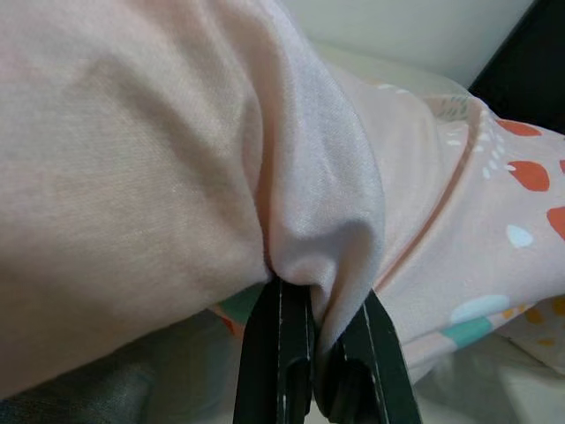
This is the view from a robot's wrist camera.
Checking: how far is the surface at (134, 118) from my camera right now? 6 cm
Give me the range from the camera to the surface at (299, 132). 7 cm
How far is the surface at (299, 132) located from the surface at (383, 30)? 90 cm
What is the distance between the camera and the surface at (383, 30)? 84 cm
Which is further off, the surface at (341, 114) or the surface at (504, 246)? the surface at (504, 246)
